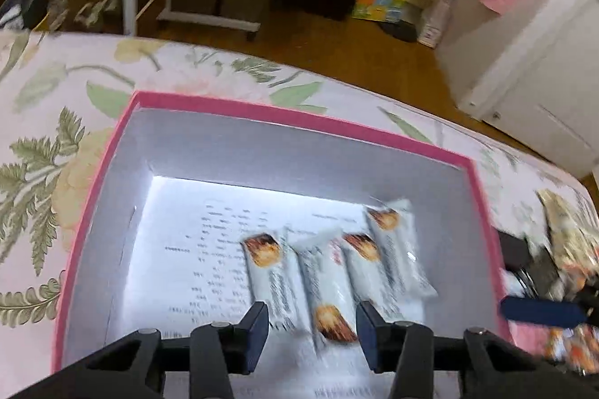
What's the depth of the floral bedspread at [29, 129] in this frame? -> about 269 mm
Measure the width of the white wrapper at [320, 255] from the image. -> about 37 mm
I want to know how far the white wrapper at [320, 255] is from the camera. -> about 285 mm
The white wrapper at [320, 255] from the pink-rimmed box at [168, 135], distance? -> about 162 mm
What is the length of the white wrapper at [320, 255] at its widest or tallest, whichever is longer? -> about 95 mm
